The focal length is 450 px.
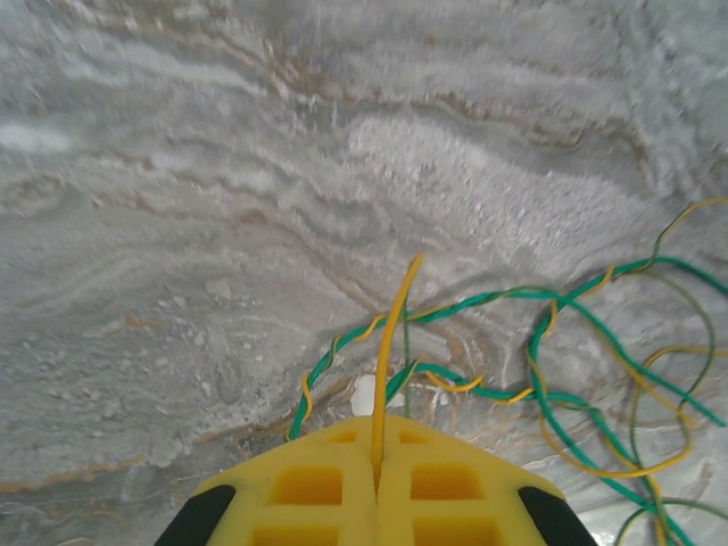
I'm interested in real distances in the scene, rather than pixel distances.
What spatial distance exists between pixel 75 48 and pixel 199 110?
6.3 cm

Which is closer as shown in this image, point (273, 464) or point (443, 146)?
point (273, 464)

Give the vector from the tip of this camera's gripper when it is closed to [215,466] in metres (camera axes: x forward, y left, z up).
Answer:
(0.067, 0.057, -0.035)

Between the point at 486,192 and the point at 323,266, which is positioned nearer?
the point at 323,266

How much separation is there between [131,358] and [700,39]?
370mm

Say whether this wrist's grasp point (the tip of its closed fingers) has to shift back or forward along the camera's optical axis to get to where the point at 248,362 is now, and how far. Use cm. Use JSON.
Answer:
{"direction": "forward", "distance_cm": 8.0}

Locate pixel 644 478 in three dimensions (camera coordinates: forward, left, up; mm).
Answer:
(186, -116, -86)

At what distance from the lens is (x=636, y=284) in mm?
217

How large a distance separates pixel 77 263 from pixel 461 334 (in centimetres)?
15.8

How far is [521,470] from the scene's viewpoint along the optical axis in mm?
68

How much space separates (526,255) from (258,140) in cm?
13.5

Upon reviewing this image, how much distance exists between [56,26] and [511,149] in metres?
0.223

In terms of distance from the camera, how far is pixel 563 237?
217 millimetres

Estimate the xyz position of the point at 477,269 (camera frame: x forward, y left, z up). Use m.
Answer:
(0.203, -0.049, 0.002)

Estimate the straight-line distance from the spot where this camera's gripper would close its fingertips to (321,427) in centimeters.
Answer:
8.4

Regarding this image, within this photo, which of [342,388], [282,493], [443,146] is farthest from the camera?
[443,146]

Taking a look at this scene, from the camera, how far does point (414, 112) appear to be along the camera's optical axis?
224 millimetres

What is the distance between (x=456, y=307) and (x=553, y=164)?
9.8 cm

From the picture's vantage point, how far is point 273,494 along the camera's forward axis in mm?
65

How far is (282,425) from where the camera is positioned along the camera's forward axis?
0.552 ft

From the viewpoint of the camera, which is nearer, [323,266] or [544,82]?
[323,266]

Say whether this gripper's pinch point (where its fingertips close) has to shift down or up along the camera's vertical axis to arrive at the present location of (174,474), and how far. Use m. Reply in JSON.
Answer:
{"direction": "down", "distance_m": 0.036}

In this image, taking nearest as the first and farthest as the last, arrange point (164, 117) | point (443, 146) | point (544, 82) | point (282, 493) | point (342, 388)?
point (282, 493) < point (342, 388) < point (164, 117) < point (443, 146) < point (544, 82)

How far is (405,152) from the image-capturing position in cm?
21.5

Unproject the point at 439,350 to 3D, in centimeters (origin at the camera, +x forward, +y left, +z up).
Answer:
(18.8, -3.0, -3.3)

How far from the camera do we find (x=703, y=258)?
0.229m

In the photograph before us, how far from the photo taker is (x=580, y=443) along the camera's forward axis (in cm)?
18.7
